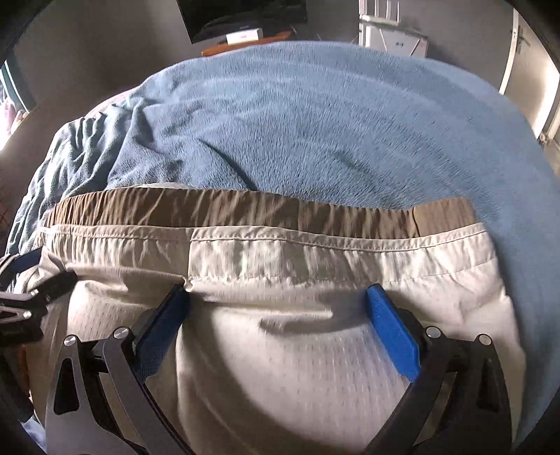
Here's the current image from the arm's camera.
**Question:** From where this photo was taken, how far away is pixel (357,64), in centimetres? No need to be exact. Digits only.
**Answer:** 24

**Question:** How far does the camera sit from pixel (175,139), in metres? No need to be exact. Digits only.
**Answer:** 0.24

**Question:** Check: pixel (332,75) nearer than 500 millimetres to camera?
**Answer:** Yep

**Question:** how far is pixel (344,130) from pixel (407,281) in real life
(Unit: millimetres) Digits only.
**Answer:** 165

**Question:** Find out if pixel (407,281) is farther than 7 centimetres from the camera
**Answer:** Yep

